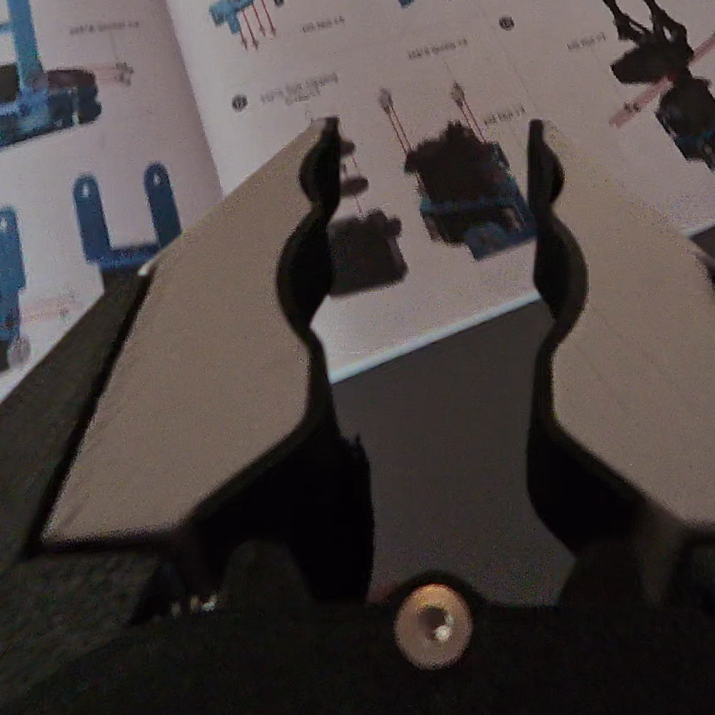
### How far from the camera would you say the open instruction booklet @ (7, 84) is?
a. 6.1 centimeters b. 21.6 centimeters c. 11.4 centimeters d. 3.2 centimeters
b. 21.6 centimeters

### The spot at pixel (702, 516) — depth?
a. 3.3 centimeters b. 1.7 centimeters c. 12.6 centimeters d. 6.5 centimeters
d. 6.5 centimeters

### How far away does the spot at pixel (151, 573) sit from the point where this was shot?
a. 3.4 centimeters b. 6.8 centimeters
b. 6.8 centimeters

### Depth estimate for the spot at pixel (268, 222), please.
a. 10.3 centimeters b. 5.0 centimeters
a. 10.3 centimeters

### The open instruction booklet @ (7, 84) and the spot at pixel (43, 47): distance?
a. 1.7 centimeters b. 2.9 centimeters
a. 1.7 centimeters

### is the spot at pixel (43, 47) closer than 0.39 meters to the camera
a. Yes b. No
a. Yes

